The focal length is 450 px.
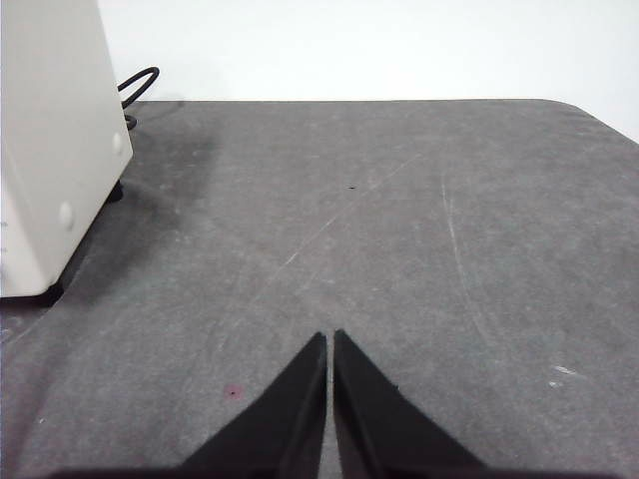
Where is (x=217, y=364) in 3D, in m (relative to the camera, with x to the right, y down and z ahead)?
(-0.065, 0.074, 0.264)

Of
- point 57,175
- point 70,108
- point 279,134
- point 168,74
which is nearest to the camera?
point 57,175

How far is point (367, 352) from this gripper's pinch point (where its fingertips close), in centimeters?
15.9

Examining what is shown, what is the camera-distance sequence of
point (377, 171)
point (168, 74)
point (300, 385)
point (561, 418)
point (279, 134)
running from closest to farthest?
point (300, 385) → point (561, 418) → point (377, 171) → point (279, 134) → point (168, 74)

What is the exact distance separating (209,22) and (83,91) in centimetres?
34.7

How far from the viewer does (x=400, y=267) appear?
13.68 inches

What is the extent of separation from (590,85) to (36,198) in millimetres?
761

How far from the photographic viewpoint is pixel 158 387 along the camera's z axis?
0.25 meters

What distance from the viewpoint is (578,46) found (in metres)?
0.67

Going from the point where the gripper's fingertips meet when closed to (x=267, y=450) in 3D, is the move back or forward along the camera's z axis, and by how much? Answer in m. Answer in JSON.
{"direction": "back", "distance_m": 0.053}

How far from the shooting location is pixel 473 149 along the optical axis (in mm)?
547

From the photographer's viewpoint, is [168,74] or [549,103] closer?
[168,74]

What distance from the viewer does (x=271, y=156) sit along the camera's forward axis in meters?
0.52

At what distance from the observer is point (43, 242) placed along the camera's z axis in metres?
0.26

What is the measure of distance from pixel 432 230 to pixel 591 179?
217 millimetres

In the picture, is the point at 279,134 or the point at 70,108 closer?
the point at 70,108

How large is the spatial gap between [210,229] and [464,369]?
23.4 centimetres

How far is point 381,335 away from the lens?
0.941 feet

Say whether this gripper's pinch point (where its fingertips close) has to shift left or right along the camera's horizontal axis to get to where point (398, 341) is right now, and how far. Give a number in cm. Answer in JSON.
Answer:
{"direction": "right", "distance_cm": 4.4}

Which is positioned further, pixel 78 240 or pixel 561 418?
pixel 78 240

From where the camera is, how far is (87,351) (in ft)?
0.88

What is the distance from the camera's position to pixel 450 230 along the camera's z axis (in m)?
0.39

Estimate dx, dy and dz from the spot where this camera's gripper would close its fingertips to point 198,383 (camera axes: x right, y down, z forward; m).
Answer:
(-0.073, 0.052, 0.130)

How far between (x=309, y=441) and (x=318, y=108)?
62.1cm

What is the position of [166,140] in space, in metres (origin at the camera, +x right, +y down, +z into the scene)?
(-0.196, -0.119, 0.549)

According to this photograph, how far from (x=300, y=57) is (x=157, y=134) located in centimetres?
23.5

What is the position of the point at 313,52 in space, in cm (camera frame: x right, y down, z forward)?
(-2.1, -26.8, 65.2)
